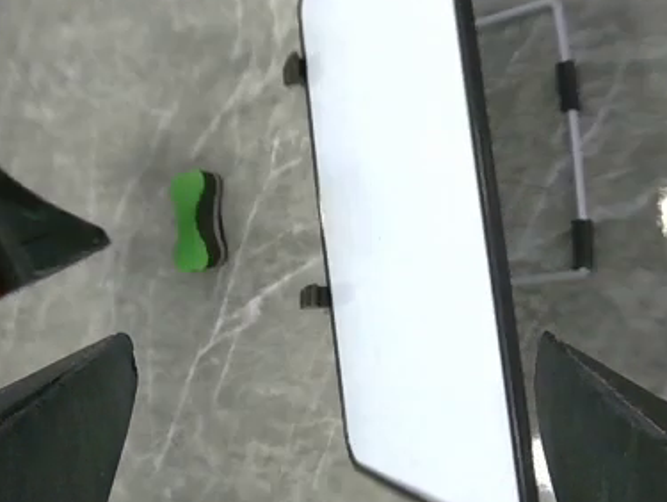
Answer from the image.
Q: Which is farther out, the surface at (x=178, y=401) or the surface at (x=616, y=367)?
A: surface at (x=178, y=401)
Q: which of the surface at (x=422, y=321) and the surface at (x=79, y=141) does the camera see from farther away
A: surface at (x=79, y=141)
Q: Depth estimate for the surface at (x=178, y=6), please. Measure in cm.
A: 56.0
Q: Find the distance between the surface at (x=306, y=337) and the camera. Measure in cm.
A: 47.2
Q: Please report the distance between the lens and the surface at (x=2, y=123). Measure in cm.
A: 70.9
